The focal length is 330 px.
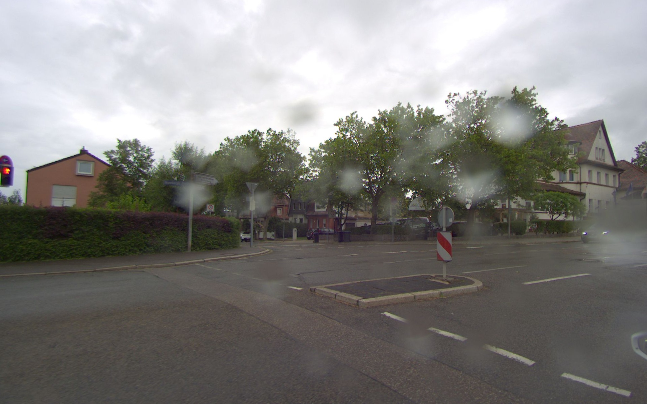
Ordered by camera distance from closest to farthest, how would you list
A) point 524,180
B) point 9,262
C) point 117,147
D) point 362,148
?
point 9,262 → point 524,180 → point 362,148 → point 117,147

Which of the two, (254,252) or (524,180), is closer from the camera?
(254,252)

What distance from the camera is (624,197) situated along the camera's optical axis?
1662 inches

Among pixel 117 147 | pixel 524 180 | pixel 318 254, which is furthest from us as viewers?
pixel 117 147

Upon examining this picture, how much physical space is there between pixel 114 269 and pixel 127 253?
305 cm

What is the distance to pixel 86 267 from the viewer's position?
12139mm

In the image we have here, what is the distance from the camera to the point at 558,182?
4173cm

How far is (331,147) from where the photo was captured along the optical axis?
98.9 feet

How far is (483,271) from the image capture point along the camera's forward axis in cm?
660

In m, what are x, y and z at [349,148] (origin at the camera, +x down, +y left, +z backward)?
(-4.65, -2.03, -28.94)

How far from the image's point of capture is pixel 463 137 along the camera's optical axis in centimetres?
2641

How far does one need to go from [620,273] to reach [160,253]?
15.5 metres

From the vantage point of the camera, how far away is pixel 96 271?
32.8 feet

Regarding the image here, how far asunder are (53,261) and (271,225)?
4432cm

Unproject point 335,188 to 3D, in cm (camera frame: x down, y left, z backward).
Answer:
(-139, -85, -2893)

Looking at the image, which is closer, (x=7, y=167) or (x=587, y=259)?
(x=7, y=167)

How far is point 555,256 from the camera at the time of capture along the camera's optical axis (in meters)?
12.9

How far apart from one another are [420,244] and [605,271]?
5873mm

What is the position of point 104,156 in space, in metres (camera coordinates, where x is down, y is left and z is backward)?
(-4.23, 20.29, -30.46)

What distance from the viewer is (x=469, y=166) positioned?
24.9 m

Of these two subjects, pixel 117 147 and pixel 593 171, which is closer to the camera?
pixel 117 147

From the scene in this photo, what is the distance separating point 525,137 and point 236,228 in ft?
67.4

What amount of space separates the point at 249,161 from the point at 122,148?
1611 cm
